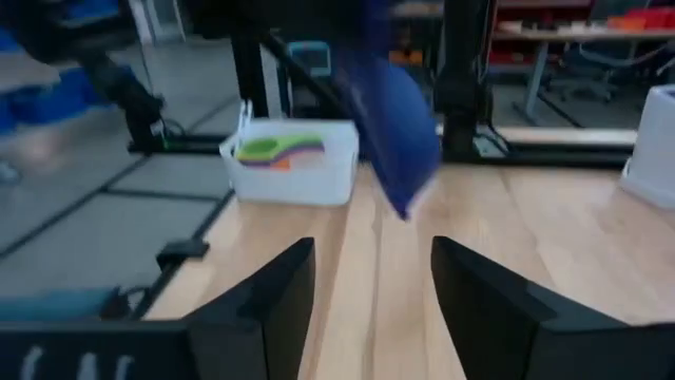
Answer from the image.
tool tip to the white basket seen at <317, 186>: 37.5 cm
